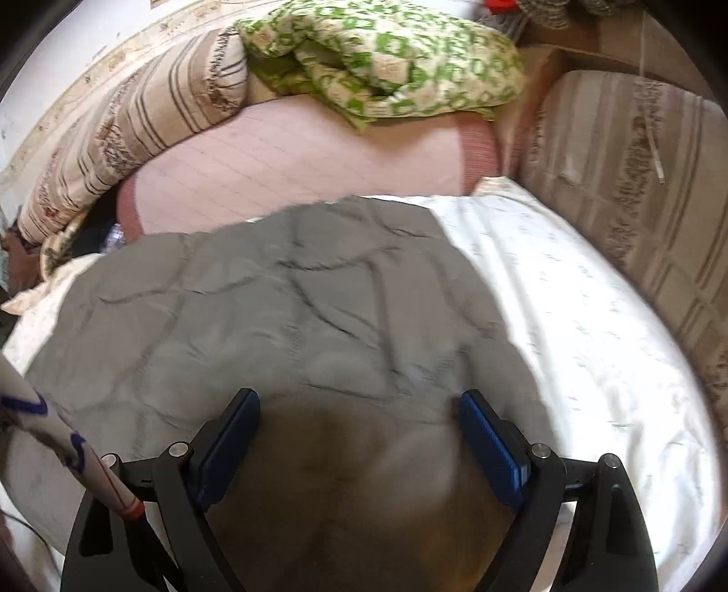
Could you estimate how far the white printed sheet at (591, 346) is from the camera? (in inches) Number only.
8.0
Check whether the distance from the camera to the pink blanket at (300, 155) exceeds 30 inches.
Nope
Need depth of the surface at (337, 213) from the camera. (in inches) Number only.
8.3
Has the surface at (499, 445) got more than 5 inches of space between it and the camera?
Nope
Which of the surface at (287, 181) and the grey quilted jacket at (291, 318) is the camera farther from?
surface at (287, 181)
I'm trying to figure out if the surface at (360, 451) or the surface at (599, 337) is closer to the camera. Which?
surface at (360, 451)
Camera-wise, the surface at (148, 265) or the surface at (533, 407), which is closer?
surface at (533, 407)
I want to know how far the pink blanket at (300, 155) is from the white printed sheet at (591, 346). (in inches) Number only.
18.7
